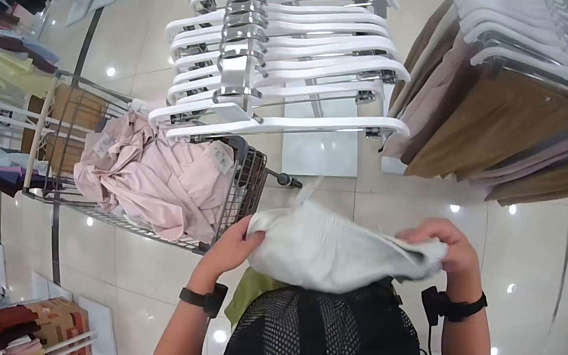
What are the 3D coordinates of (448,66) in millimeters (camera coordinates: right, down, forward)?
(309, -210, 444)

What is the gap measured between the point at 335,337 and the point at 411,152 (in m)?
0.857

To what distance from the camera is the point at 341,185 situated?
1491mm

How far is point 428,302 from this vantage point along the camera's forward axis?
0.418 meters

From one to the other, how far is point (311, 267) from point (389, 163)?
3.850ft

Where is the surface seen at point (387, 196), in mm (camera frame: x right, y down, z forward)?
(596, 107, 1569)

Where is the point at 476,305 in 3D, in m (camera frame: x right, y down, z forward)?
(0.318, 0.204, 0.357)

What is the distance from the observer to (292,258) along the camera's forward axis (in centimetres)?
45.2

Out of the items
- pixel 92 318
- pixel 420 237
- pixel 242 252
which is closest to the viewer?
pixel 420 237

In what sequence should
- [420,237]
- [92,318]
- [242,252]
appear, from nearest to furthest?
[420,237] < [242,252] < [92,318]

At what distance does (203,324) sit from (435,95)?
66.4 centimetres

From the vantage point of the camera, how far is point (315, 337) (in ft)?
1.050

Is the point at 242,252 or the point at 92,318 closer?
the point at 242,252

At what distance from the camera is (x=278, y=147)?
1.554 m

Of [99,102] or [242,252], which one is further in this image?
[99,102]

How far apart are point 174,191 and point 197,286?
0.435 meters

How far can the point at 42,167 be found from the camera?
116.7 cm

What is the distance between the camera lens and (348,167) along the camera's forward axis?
147.1cm

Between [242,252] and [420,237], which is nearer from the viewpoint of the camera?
[420,237]

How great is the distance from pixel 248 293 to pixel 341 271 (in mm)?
340

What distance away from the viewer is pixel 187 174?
0.845 metres

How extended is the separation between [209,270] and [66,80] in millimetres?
1662

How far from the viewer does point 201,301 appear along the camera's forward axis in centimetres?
45.1
